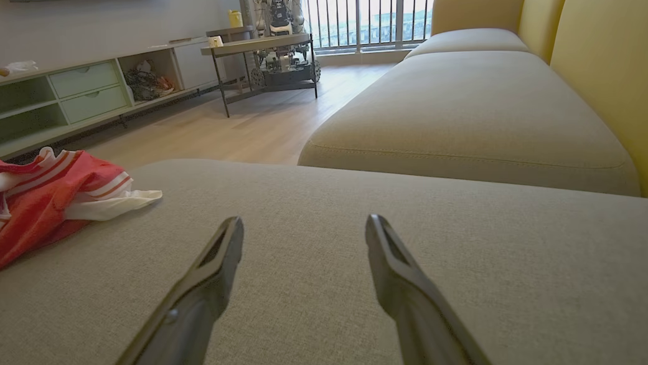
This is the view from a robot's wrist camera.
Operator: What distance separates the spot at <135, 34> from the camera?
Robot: roughly 95.9 inches
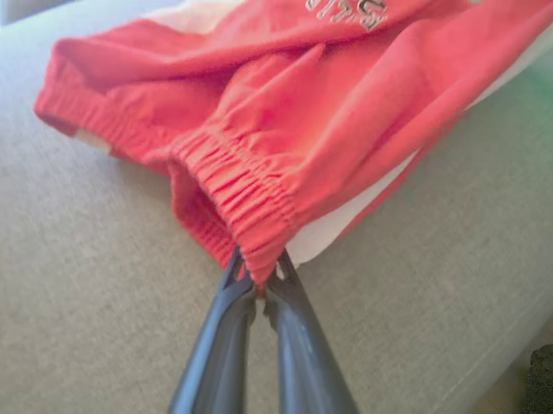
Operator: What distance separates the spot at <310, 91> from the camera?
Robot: roughly 6.2 inches
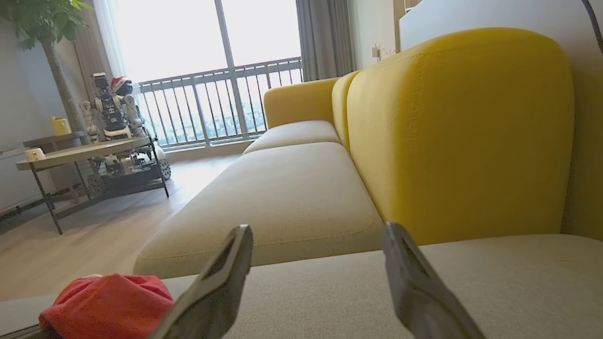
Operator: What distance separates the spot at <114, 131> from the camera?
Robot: roughly 113.6 inches
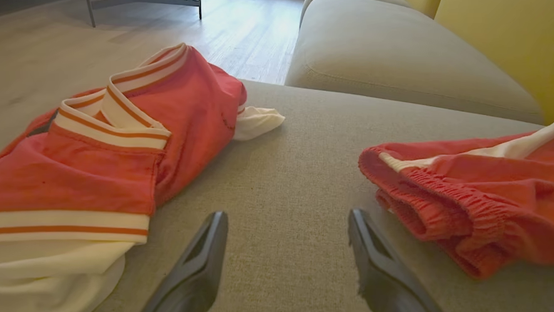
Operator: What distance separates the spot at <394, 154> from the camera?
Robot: roughly 9.4 inches
